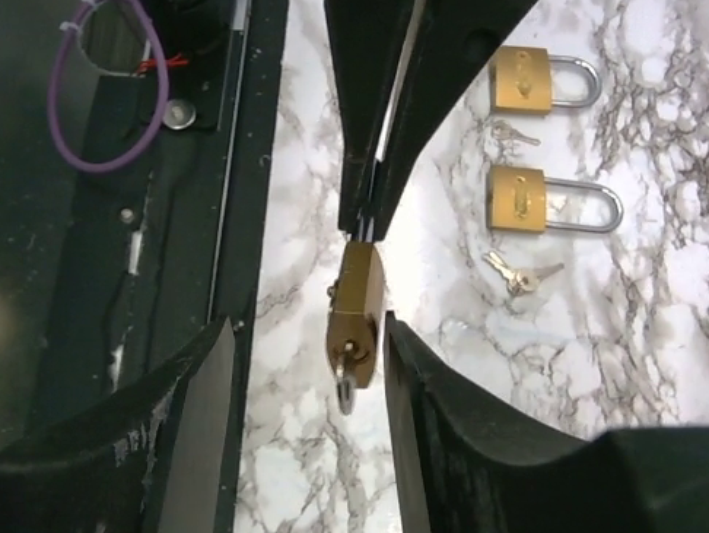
Input: Find the distance between the spot at x=79, y=355 and the spot at x=350, y=343. Report lengths in centimeters.
Output: approx 36.2 cm
Input: How far from the camera would you say the spot at x=35, y=199 is? Report lengths in centimeters.
Output: Somewhere near 46.6 cm.
Input: From the camera's point of view, which is nearer: the spot at x=79, y=355 or the spot at x=350, y=343?
Output: The spot at x=350, y=343 is nearer the lens.
